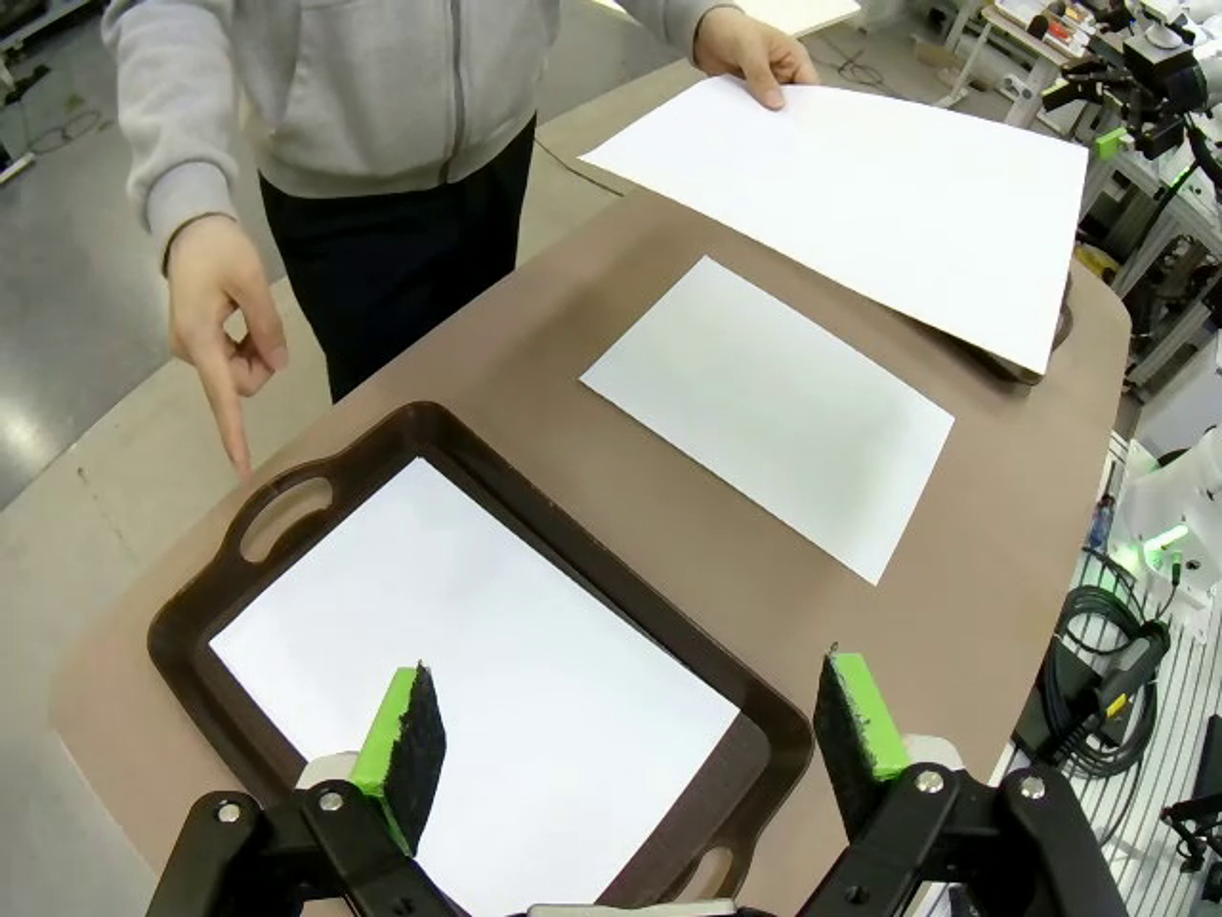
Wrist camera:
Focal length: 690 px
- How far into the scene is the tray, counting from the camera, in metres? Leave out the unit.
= 0.427
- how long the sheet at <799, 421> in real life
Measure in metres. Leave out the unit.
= 0.294
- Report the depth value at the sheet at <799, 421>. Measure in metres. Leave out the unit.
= 0.582
